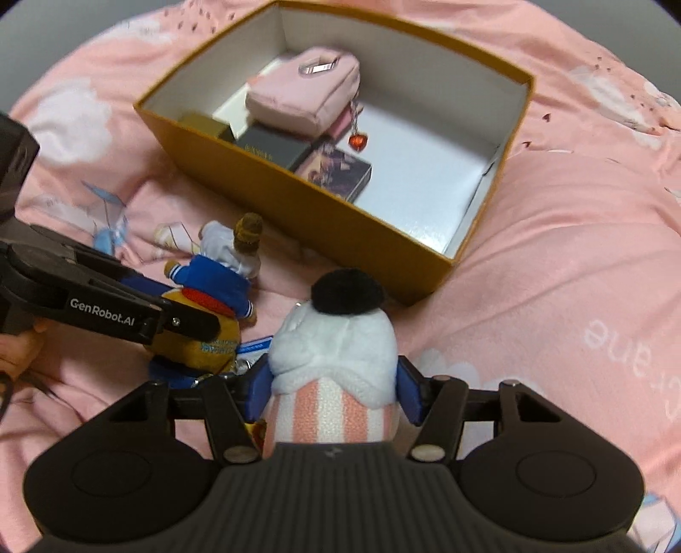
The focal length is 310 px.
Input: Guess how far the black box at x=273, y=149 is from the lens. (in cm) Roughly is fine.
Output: 27 cm.
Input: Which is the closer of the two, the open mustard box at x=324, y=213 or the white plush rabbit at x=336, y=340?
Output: The white plush rabbit.
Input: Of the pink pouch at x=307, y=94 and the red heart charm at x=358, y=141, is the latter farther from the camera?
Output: Yes.
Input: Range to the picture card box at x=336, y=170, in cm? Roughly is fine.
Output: 27 cm.
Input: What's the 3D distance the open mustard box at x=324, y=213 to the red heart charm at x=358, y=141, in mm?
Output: 153 mm.
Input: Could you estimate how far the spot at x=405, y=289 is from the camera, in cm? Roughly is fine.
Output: 22 cm.
